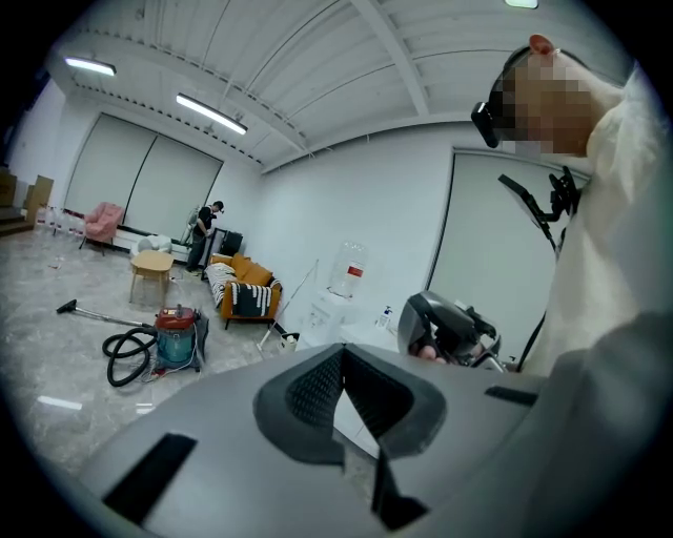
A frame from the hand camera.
**What distance is point (208, 311) from the camera at in metres?**
1.69 m.

**Which lies at a shorter distance from the camera: point (453, 177) or point (219, 316)?**
Point (453, 177).

**Would you say point (379, 126) or point (251, 152) is farther from the camera?**
Point (251, 152).

**Q: distance between point (208, 311) and point (251, 152) in metres?**
3.42 m.

**quick q: point (434, 286) under 0.5 m from the cam?**
No.

**depth from camera for point (378, 173)
Measure in metres.**
1.49 m.

